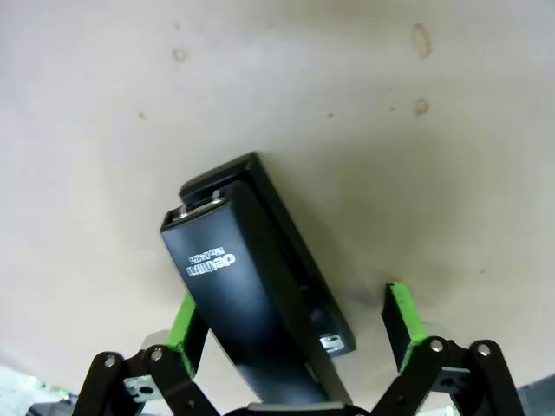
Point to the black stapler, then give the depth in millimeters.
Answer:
(252, 278), 93 millimeters

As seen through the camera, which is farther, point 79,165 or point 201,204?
point 79,165

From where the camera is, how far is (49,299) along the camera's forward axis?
0.180 meters

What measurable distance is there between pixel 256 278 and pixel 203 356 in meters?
0.127

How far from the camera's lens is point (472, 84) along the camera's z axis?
0.287 feet

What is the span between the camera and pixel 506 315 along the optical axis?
0.478 ft

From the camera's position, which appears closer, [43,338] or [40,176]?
[40,176]

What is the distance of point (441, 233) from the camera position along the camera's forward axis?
0.121m

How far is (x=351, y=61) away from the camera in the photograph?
9.0cm

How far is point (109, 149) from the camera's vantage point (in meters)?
0.114

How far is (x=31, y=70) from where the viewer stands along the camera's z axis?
9.6 centimetres

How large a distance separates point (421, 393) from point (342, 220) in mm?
70

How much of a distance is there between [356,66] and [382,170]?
38mm

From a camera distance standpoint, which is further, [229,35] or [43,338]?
[43,338]

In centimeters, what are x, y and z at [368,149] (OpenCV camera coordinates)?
(3.1, -2.3, 10.5)

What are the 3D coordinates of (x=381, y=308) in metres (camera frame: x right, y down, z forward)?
(0.052, 0.047, 0.148)

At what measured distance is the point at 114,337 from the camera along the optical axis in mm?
191

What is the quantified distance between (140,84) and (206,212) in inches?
2.21
